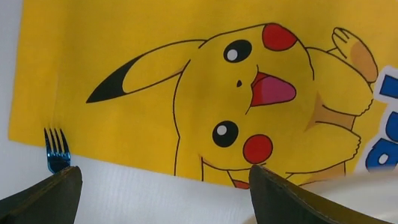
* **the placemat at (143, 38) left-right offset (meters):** left: 0.021
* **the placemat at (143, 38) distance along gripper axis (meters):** 0.176
